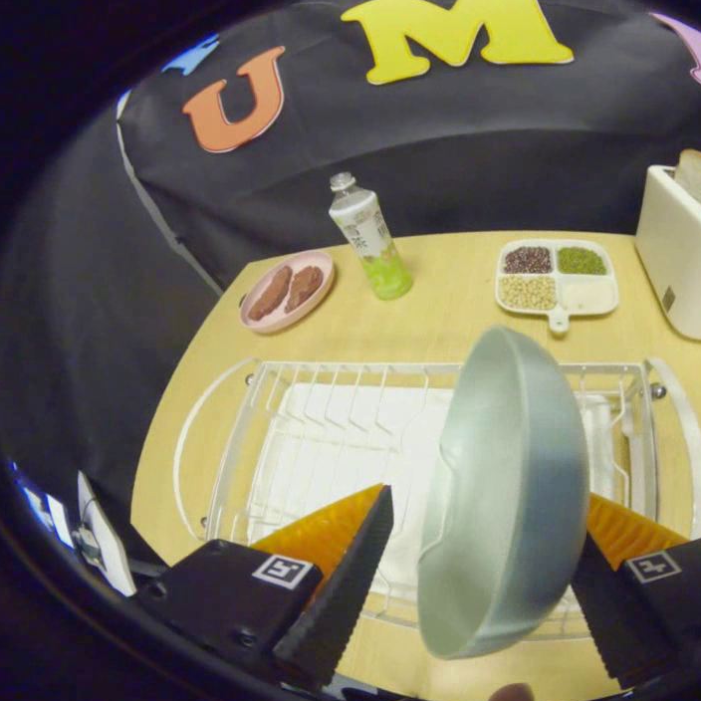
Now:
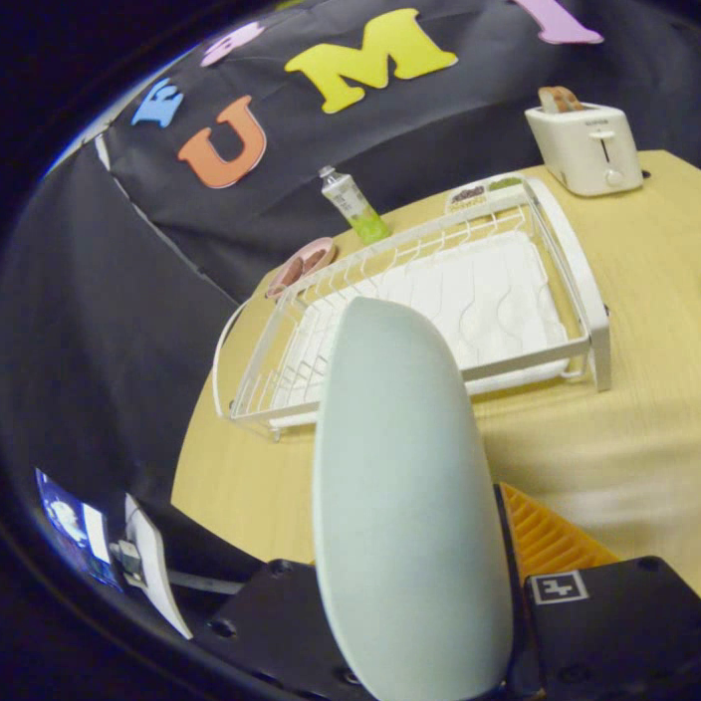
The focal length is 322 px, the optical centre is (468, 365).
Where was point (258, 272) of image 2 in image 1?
[240, 254]
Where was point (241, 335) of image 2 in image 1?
[208, 349]
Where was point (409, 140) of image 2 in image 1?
[469, 147]
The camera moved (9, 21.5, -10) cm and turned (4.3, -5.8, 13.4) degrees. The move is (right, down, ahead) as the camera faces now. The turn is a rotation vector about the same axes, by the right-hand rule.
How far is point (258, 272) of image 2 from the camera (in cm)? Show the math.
In image 1: (240, 254)
Lens distortion: too large to triangulate
Depth ≈ 85.2 cm
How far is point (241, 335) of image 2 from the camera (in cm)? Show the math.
In image 1: (208, 349)
Lens distortion: too large to triangulate
Depth ≈ 67.1 cm
